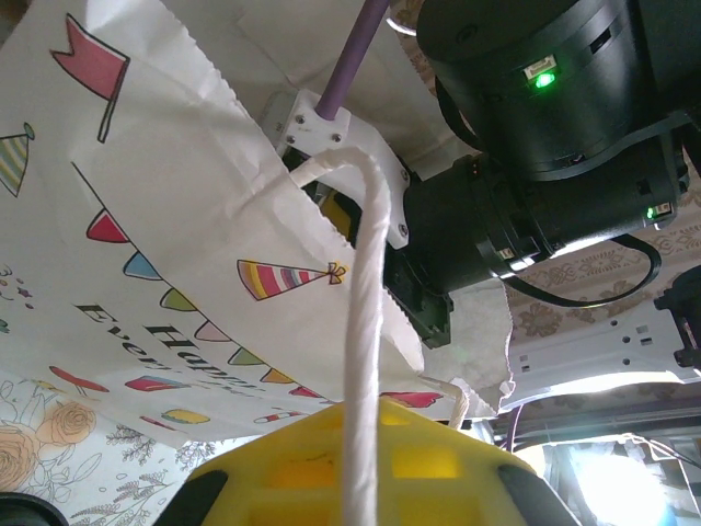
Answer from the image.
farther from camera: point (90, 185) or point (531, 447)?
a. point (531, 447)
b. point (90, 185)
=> a. point (531, 447)
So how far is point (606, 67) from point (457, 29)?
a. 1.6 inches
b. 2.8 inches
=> a. 1.6 inches
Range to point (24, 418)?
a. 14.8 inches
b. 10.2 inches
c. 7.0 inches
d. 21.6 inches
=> b. 10.2 inches
